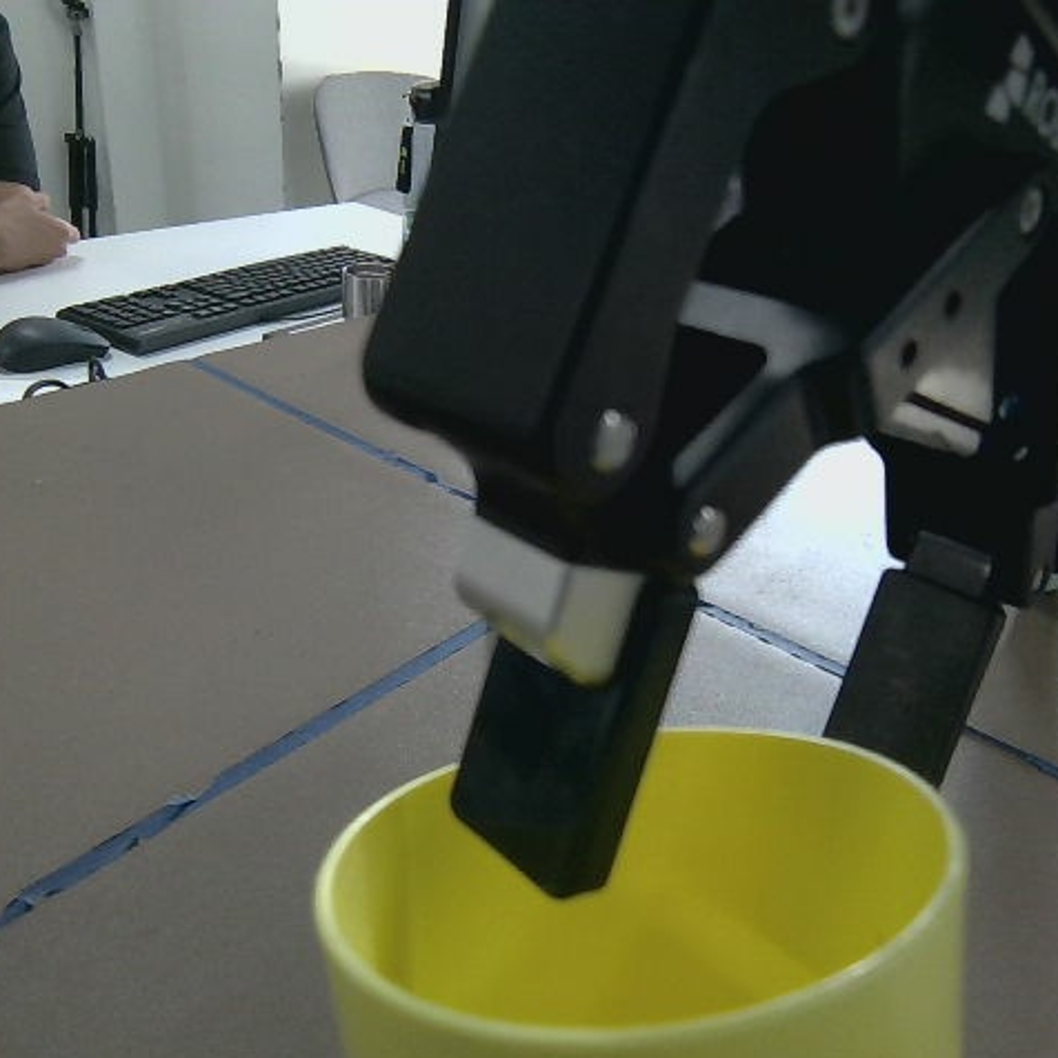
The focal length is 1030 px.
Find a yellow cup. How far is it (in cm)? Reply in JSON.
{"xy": [776, 921], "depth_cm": 16.2}
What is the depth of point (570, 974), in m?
0.16
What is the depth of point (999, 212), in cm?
12.8
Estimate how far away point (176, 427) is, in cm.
69.3
